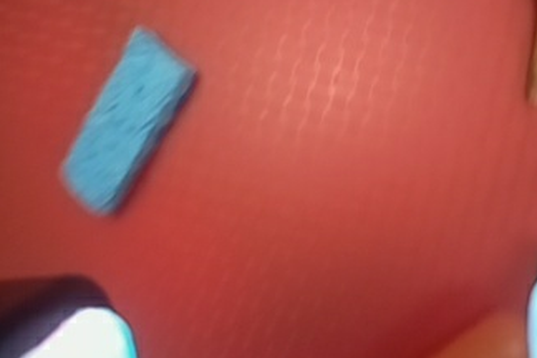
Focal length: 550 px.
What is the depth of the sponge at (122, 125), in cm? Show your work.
Actual size ≈ 6.5 cm
Edge pixels: (78, 199), (168, 50)
Size in the image = √((168 − 78)² + (199 − 50)²) = 174 px
Distance from the camera = focal length × actual size ÷ size in the image = 550 × 6.5 ÷ 174 = 20.5 cm
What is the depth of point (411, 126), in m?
0.215
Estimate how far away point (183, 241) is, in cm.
21.1
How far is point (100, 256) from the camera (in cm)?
21.0
